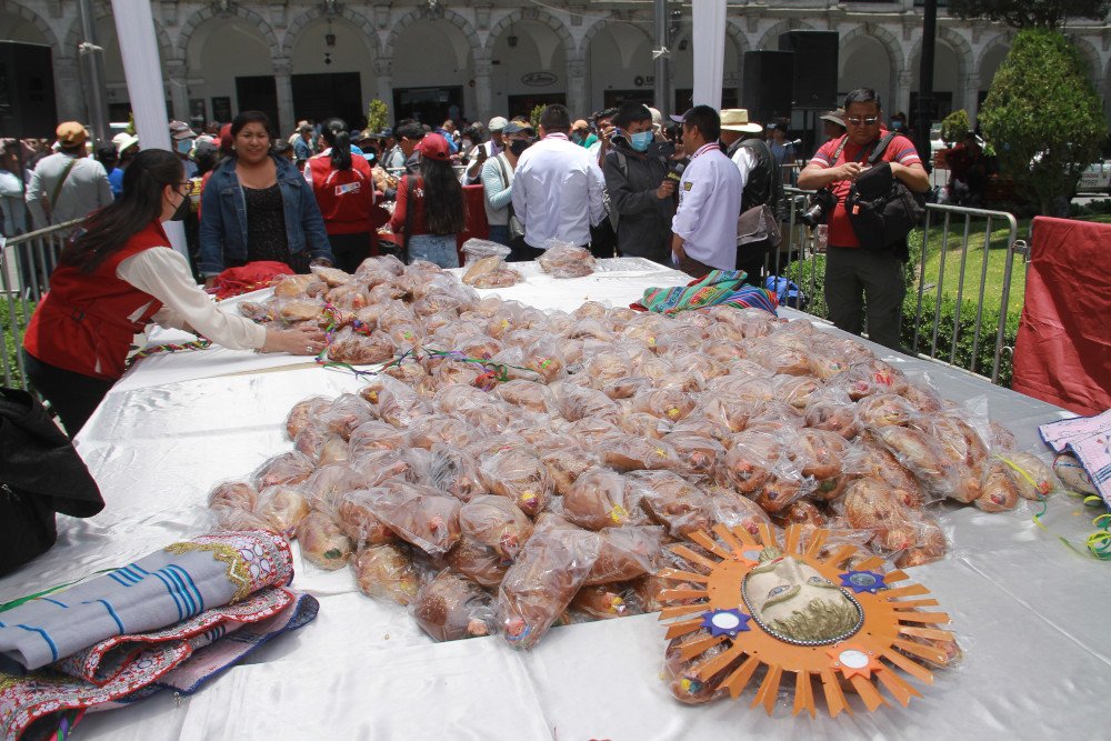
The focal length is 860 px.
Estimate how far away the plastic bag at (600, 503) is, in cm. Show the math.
Opposite edges: (562, 499), (641, 499)
Real size: about 20.5 cm
Size in pixels = 641 - 562 = 79 px
Depth = focal length * real size / size in pixels = 860 * 20.5 / 79 = 223.2 cm
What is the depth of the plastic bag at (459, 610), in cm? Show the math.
Opposite edges: (413, 609), (493, 609)
Real size: about 19.0 cm
Size in pixels = 493 - 413 = 80 px
Depth = focal length * real size / size in pixels = 860 * 19.0 / 80 = 204.2 cm
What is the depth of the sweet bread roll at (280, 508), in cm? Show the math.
Opposite edges: (256, 510), (310, 510)
Real size: about 15.3 cm
Size in pixels = 310 - 256 = 54 px
Depth = focal length * real size / size in pixels = 860 * 15.3 / 54 = 243.7 cm
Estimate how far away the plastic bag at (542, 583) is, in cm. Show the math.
Opposite edges: (585, 529), (509, 644)
Real size: about 31.7 cm
Size in pixels = sqrt((585 - 509)^2 + (644 - 529)^2) = 138 px
Depth = focal length * real size / size in pixels = 860 * 31.7 / 138 = 197.6 cm
